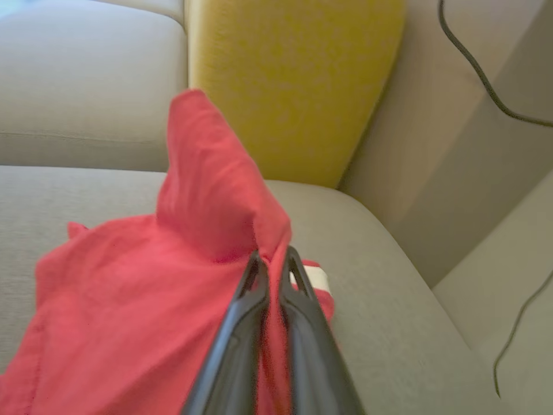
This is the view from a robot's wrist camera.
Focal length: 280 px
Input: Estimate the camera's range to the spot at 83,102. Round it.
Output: 51 centimetres.
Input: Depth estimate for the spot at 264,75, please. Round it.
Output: 42 centimetres.
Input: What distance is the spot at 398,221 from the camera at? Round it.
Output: 47 centimetres.
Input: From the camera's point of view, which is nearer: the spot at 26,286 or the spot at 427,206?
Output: The spot at 26,286.
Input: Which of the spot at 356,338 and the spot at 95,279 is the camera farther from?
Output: The spot at 356,338.
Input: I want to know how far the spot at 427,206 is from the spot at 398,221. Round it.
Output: 5 centimetres.
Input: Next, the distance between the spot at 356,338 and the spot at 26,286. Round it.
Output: 28 centimetres.
